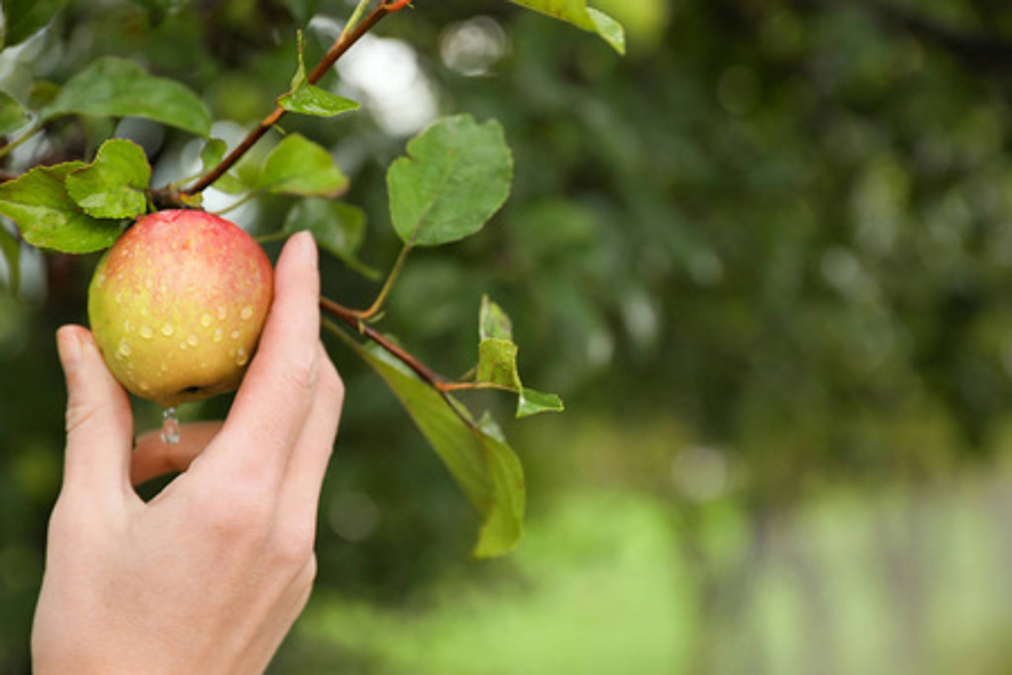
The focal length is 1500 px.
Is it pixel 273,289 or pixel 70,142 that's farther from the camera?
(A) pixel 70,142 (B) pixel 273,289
(A)
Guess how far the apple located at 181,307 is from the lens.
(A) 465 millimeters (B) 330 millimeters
(A)
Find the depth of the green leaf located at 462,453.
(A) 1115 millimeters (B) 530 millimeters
(B)
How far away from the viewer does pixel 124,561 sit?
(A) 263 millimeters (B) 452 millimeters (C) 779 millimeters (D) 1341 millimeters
(B)
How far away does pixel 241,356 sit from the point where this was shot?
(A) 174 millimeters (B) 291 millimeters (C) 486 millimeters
(C)
